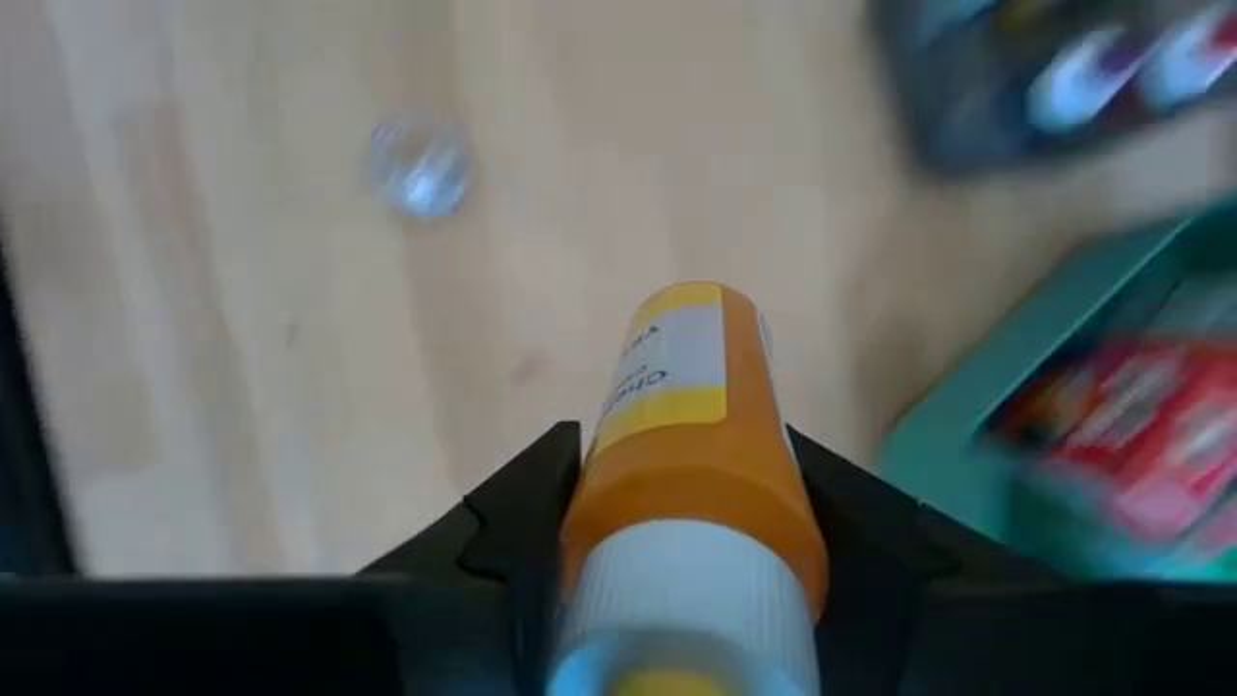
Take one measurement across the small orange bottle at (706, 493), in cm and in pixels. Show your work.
Real size ≈ 2.7 cm
Edge pixels: (580, 484), (808, 501)
Size in the image = √((808 - 580)² + (501 - 484)²) = 229 px
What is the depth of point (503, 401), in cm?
34.3
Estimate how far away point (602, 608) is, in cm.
6.4
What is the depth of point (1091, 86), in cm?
27.1
